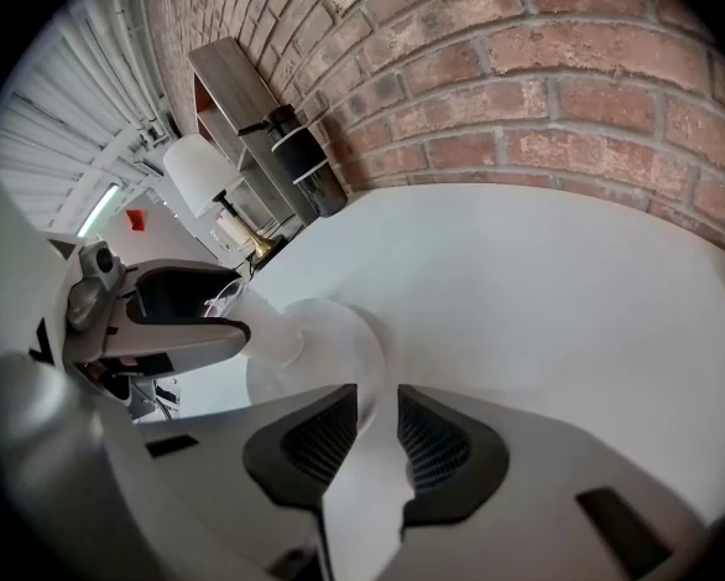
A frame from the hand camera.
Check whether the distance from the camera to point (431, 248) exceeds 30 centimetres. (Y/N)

N

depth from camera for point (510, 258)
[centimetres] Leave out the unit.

13.4

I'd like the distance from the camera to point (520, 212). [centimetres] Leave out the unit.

15.9

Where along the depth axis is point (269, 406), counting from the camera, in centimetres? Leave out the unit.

7.0

